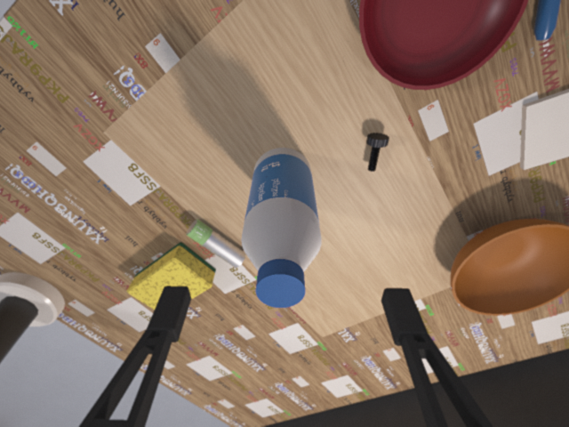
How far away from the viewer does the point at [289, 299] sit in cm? 18.8cm
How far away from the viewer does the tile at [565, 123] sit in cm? 27.5cm
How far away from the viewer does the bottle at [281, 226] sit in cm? 20.1cm
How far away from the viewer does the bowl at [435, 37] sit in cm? 23.9cm
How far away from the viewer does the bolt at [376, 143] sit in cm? 27.3cm
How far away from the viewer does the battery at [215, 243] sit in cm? 33.7cm
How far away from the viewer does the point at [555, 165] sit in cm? 30.4cm
